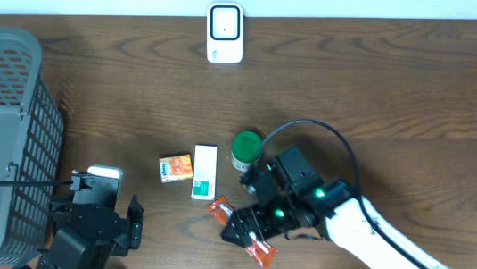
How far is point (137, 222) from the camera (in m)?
0.580
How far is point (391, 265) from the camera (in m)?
0.479
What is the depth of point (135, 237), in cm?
58.6
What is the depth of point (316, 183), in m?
0.642
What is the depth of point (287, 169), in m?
0.637
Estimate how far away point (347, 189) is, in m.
0.577
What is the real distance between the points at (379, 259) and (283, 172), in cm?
21.1
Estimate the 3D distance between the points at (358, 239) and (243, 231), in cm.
22.7
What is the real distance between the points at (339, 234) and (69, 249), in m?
0.349
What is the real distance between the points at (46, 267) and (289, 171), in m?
0.374
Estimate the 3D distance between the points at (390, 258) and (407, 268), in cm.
2.2
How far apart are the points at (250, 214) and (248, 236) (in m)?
0.039
